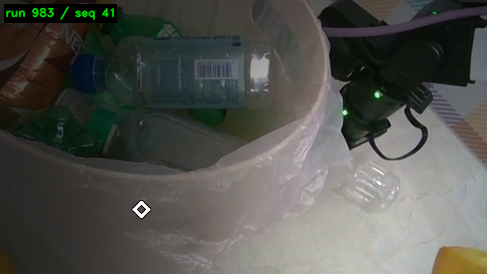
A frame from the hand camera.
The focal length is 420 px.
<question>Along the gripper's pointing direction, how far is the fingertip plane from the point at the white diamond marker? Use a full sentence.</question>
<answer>Projected onto the approach axis, the distance from the fingertips to the point at the white diamond marker comes to 0.085 metres.</answer>
